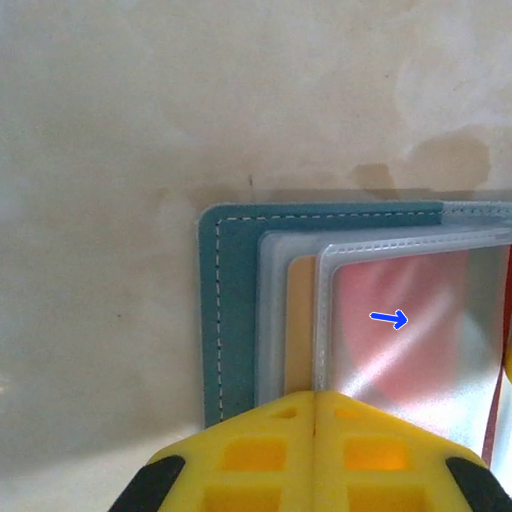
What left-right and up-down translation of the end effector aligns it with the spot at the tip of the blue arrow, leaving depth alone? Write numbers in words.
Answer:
right by two centimetres and up by one centimetre
